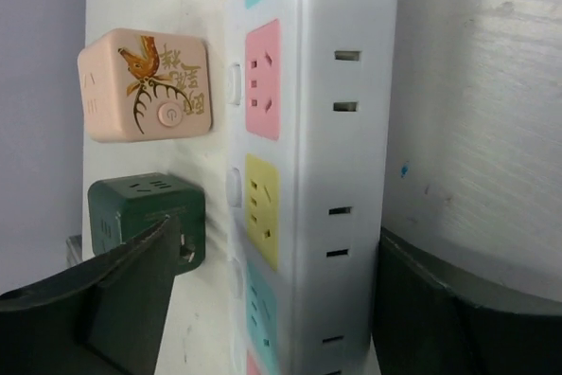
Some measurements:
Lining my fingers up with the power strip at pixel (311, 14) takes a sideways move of 1.1 centimetres to the right.
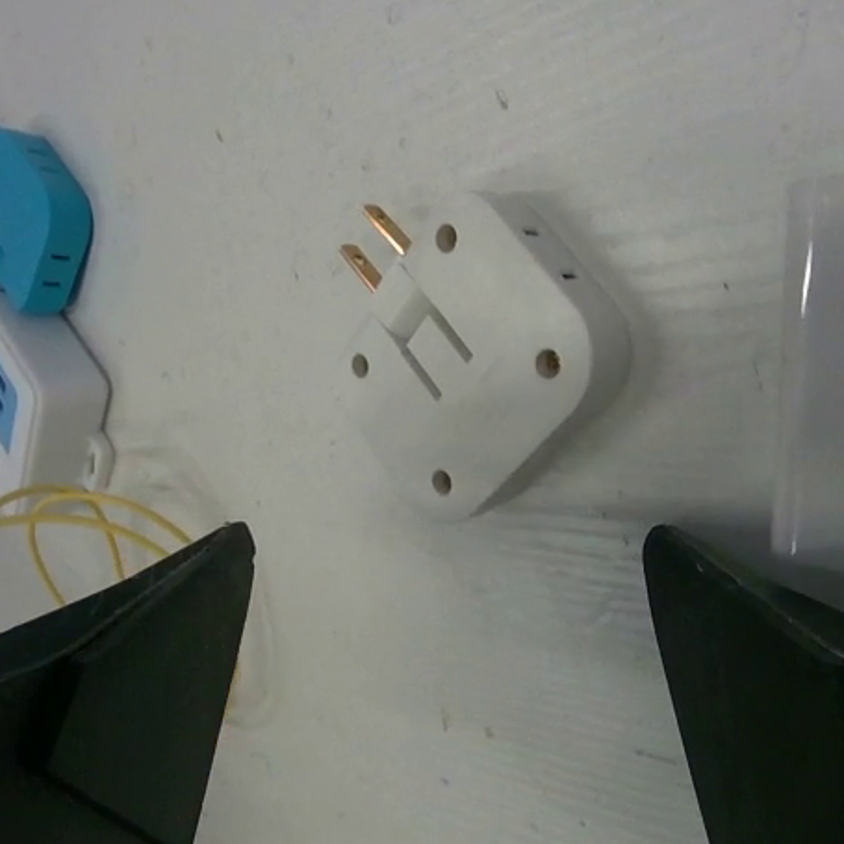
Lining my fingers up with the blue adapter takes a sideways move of 16.2 centimetres to the left.
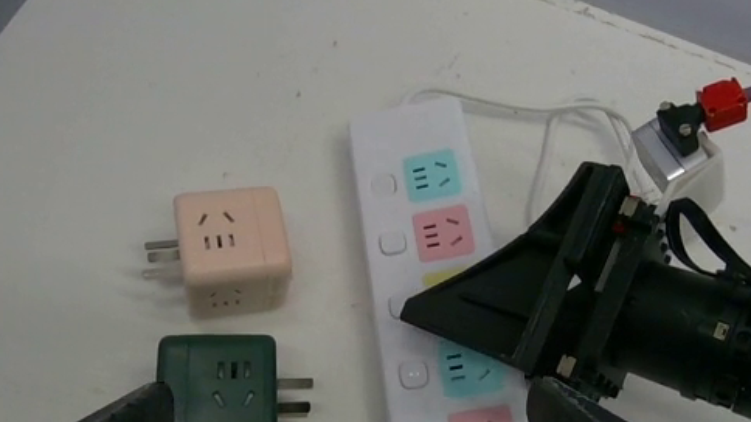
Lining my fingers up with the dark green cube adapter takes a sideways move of 6.9 centimetres to the left.
